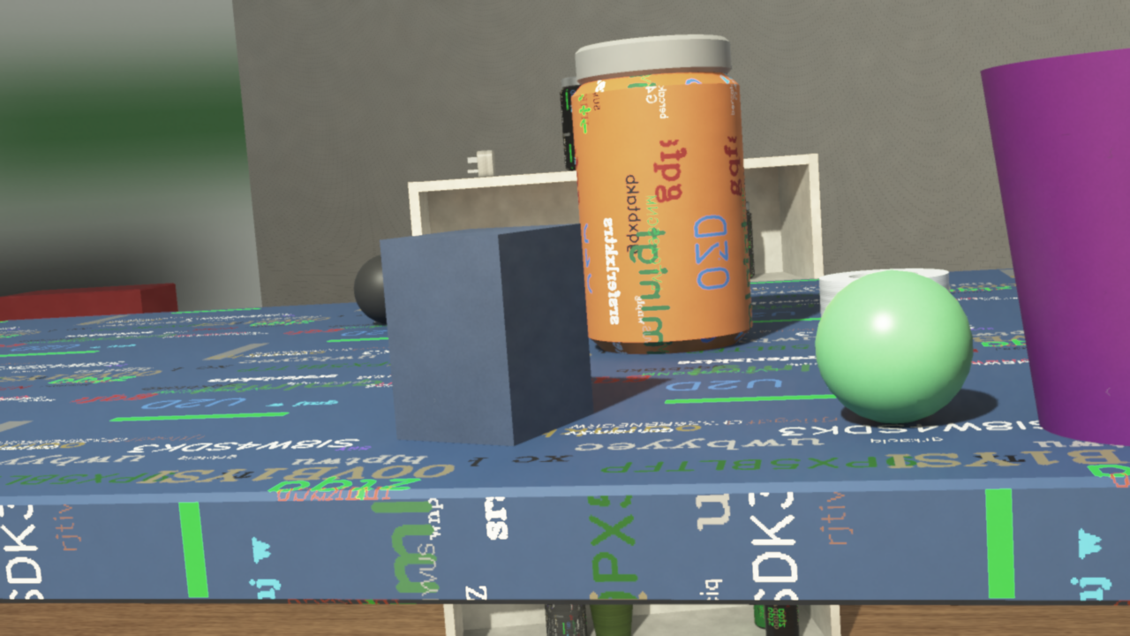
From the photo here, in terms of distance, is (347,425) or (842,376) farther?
(347,425)

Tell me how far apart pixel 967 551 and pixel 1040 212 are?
0.285ft

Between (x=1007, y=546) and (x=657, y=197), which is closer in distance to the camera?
(x=1007, y=546)

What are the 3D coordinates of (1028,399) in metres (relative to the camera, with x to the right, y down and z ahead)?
(0.138, 0.024, 0.369)

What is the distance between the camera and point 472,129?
449.7 centimetres

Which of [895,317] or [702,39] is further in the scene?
[702,39]

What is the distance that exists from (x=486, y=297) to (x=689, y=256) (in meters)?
0.169

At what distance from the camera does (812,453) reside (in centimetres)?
32.1

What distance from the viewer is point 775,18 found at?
11.818ft

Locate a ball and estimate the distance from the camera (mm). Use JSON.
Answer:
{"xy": [894, 346], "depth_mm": 328}

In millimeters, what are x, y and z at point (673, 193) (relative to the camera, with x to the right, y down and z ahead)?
(44, -50, 501)

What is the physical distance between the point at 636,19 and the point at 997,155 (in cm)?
372.5

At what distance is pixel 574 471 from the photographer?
320 mm

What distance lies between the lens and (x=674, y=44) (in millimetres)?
498

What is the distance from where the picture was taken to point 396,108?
4.760 meters

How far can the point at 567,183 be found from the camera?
2068 mm

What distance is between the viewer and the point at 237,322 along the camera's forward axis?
777mm

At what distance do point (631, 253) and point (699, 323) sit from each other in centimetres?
4.0
